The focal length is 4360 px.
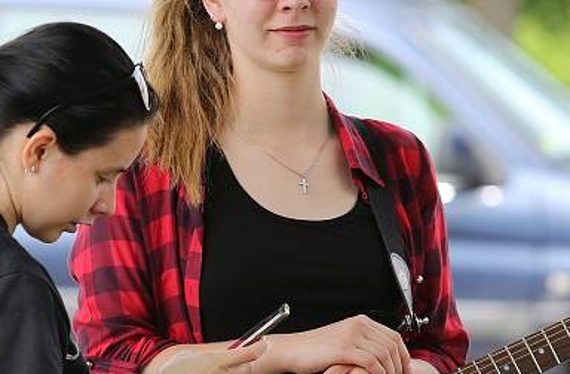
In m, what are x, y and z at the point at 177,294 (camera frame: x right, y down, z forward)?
(-0.17, 0.17, 7.04)

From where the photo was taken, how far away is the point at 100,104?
582 centimetres

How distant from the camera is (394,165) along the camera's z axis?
7.25 m

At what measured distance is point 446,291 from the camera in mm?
7285

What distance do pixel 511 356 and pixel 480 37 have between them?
1229cm

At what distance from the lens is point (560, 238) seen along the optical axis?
700 inches

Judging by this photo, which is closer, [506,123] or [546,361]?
[546,361]

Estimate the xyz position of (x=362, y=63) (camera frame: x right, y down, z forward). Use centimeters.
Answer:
(32, -51, 1802)

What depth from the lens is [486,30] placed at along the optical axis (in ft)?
65.7

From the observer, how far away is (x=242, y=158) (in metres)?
7.17

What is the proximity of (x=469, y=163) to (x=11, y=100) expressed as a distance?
468 inches

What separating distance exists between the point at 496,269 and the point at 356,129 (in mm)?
10452

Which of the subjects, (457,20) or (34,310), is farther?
(457,20)

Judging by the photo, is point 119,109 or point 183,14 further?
point 183,14

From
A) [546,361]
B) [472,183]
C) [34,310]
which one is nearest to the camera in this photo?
[34,310]

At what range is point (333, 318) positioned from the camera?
7018 millimetres

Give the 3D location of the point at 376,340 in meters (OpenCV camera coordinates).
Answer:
(0.14, 0.24, 6.77)

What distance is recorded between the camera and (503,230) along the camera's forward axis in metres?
17.8

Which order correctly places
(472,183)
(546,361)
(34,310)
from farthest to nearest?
(472,183) > (546,361) > (34,310)

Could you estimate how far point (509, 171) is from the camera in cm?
1780

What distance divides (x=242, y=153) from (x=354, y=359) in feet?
1.91

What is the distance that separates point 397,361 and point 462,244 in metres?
10.9

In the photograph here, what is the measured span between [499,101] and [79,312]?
36.1 ft
